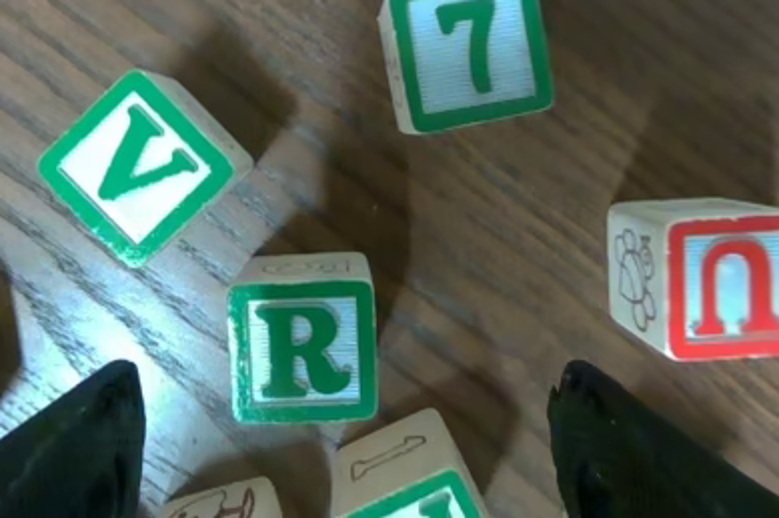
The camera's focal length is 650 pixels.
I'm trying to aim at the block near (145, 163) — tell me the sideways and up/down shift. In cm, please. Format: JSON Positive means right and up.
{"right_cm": -3.9, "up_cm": 1.6}
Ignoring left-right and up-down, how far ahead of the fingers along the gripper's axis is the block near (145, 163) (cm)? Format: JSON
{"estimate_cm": 4.8}
